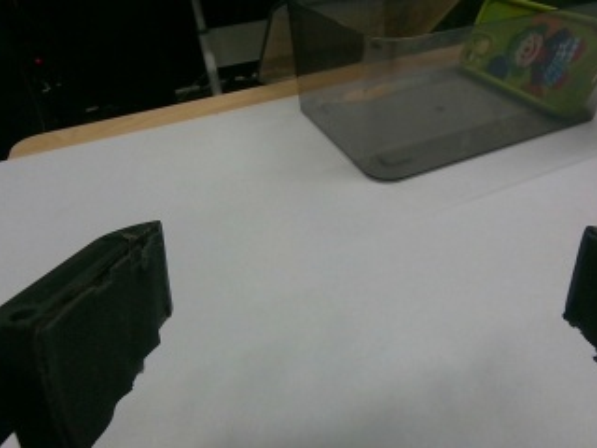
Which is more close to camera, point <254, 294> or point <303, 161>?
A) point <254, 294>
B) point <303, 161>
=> A
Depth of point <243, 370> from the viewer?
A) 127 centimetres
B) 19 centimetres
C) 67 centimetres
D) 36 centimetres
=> B
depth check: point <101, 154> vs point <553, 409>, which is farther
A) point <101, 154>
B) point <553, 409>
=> A
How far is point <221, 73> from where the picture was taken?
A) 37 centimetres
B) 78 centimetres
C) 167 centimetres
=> C
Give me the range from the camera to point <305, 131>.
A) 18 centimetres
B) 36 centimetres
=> B
